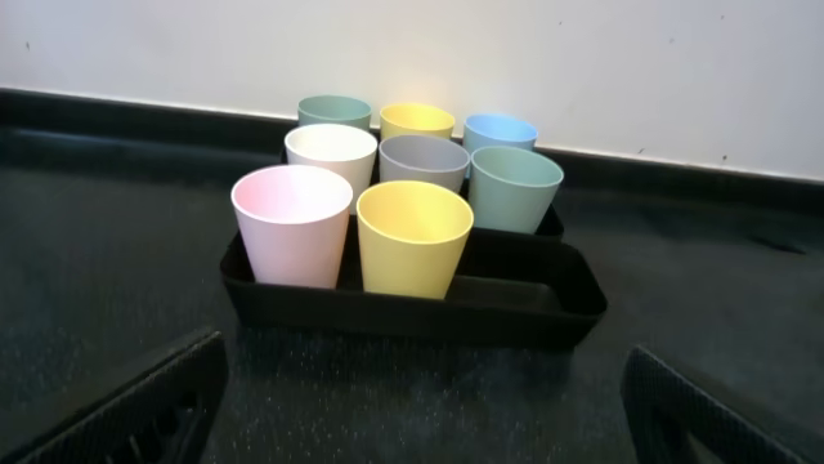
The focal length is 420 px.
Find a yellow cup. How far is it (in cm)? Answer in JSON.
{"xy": [416, 218], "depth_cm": 31.5}
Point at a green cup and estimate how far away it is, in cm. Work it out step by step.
Location: (519, 210)
Endpoints: (470, 184), (553, 194)
Size in the image = √((553 − 470)² + (194 − 184)²) = 84 px
Physical size ≈ 6.9 cm
Depth = focal length × physical size / size in the image = 420 × 6.9 / 84 = 34.5 cm
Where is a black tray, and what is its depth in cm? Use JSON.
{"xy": [536, 268], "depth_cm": 35.7}
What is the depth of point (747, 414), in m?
0.063
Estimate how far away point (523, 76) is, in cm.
47.1
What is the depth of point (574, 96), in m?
0.478
